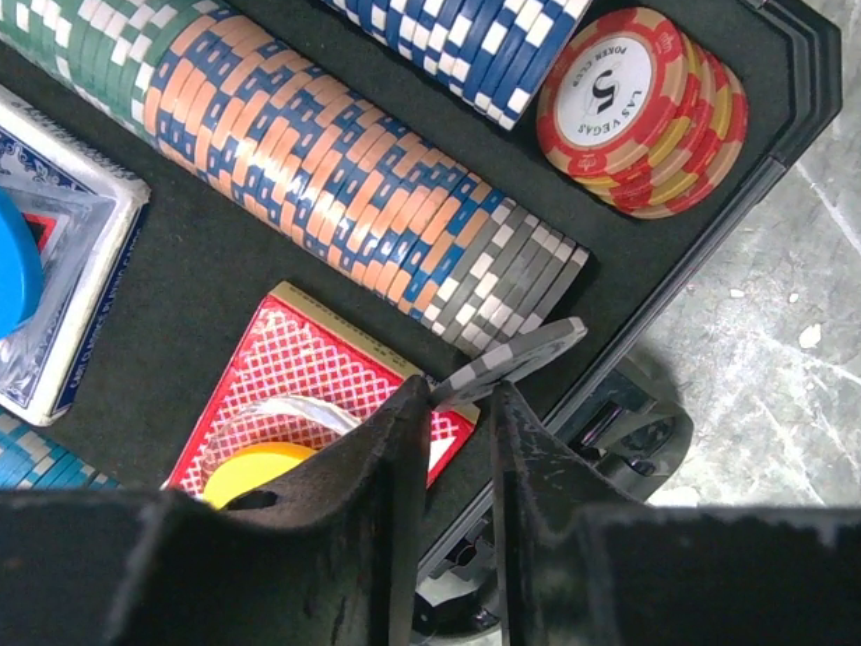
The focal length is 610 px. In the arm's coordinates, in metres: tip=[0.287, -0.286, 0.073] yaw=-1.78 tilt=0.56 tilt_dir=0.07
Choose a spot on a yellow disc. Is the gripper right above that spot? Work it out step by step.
Yellow disc: pixel (263, 462)
Going straight down, the gripper lands at: (471, 365)
Gap right in the picture ≈ -0.051 m
Gap up in the picture ≈ -0.022 m
Picture right, in the arm's axes = (cos(yaw), sin(yaw)) = (cos(-1.78), sin(-1.78)) = (-0.208, -0.978)
Picture up, in the arm's axes = (-sin(yaw), cos(yaw)) = (0.978, -0.208)
Move = gap right * picture right + gap up * picture up = -0.051 * (-0.208, -0.978) + (-0.022) * (0.978, -0.208) = (-0.011, 0.054) m
Target = tip + move = (0.287, -0.286) + (-0.011, 0.054) = (0.276, -0.232) m
Distance to move = sqrt((-0.011)^2 + 0.054^2) = 0.055 m
Lined up (within 0.02 m)? 0.055 >= 0.02, so no
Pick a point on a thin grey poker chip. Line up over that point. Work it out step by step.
Thin grey poker chip: pixel (510, 361)
Going straight down, the gripper lands at: (471, 365)
Gap right in the picture ≈ 0.015 m
Gap up in the picture ≈ 0.016 m
Picture right, in the arm's axes = (cos(yaw), sin(yaw)) = (cos(-1.78), sin(-1.78)) = (-0.208, -0.978)
Picture up, in the arm's axes = (-sin(yaw), cos(yaw)) = (0.978, -0.208)
Move = gap right * picture right + gap up * picture up = 0.015 * (-0.208, -0.978) + 0.016 * (0.978, -0.208) = (0.013, -0.018) m
Target = tip + move = (0.287, -0.286) + (0.013, -0.018) = (0.300, -0.304) m
Distance to move = sqrt(0.013^2 + (-0.018)^2) = 0.022 m
Already lined up (within 0.02 m)? 0.022 >= 0.02, so no
